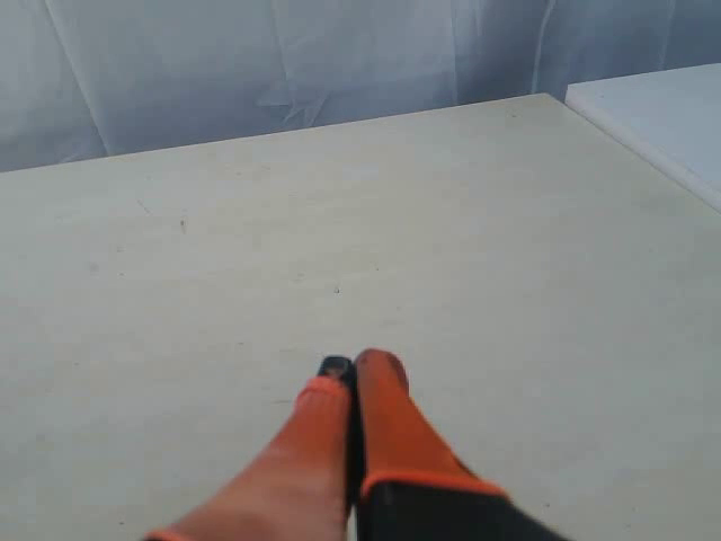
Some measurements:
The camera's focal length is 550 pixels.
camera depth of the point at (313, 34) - 66.1 centimetres
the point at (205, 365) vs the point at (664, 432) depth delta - 6.6 centimetres
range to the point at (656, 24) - 70.1 centimetres
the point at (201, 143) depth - 64.9 centimetres
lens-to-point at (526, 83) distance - 72.3 centimetres
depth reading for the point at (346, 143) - 61.8 centimetres
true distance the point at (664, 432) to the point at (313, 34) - 54.8 centimetres
